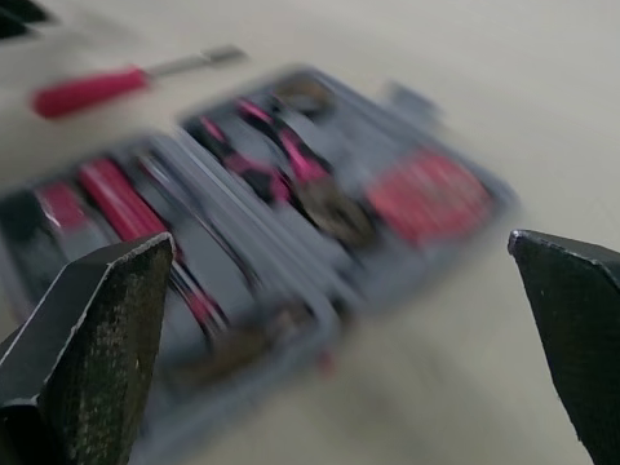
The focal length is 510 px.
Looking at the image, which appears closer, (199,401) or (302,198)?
(199,401)

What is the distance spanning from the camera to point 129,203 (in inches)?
11.28

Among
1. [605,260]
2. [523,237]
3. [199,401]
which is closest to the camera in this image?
[605,260]

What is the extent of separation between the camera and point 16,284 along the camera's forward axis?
25.2 centimetres

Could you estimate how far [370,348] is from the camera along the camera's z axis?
0.23 meters

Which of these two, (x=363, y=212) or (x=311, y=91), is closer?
(x=363, y=212)

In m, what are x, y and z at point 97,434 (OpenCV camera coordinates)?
(-0.028, 0.026, 0.066)

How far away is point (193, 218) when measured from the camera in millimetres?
283

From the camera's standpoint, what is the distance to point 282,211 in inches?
10.85

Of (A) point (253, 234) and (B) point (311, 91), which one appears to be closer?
(A) point (253, 234)

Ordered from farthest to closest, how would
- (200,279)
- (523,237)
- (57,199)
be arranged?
1. (57,199)
2. (200,279)
3. (523,237)

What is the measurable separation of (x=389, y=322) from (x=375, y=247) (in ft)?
0.13

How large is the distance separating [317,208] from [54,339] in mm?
219

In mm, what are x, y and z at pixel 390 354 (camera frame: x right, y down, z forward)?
(36, 55, 230)

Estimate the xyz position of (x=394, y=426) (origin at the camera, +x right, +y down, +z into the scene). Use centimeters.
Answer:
(3.4, 7.9, 20.8)

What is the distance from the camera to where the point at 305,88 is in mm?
364

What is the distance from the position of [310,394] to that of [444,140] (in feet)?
0.66

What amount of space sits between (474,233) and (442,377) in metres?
0.07

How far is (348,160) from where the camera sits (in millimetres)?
312

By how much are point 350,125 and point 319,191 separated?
0.08m

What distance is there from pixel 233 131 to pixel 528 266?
10.31 inches

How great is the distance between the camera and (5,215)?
0.29 metres

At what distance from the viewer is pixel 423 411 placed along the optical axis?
21.1cm
